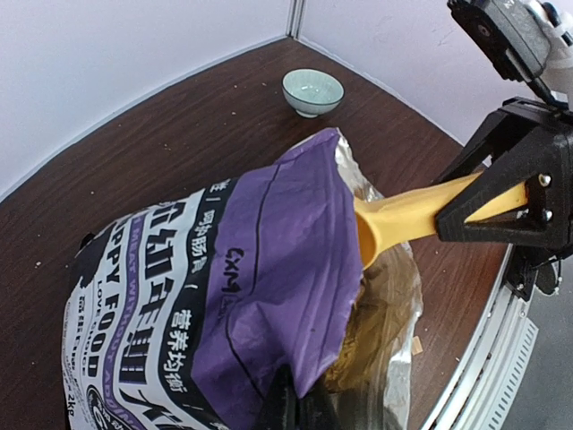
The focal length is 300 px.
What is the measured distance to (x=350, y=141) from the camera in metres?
0.52

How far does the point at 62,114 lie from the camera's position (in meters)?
0.40

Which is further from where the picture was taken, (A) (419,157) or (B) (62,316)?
(A) (419,157)

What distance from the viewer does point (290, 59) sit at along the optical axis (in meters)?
0.64

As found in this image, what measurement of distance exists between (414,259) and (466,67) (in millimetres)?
442

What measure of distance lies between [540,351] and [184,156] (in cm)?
68.4

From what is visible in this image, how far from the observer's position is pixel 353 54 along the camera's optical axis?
68.1 cm

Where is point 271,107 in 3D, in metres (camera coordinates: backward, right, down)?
(-0.539, -0.042, -0.221)

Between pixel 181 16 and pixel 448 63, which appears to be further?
pixel 448 63

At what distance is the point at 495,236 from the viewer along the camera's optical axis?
0.442 ft

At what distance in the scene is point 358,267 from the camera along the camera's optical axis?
9.3cm

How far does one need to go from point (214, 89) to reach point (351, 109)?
0.28 m

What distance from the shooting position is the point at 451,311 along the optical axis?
0.39 metres

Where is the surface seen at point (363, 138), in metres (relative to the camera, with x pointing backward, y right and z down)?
(-0.531, 0.127, -0.158)

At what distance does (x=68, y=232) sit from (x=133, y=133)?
20.7 cm

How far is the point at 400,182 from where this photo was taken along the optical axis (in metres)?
0.49

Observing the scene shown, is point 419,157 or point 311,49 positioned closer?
point 419,157
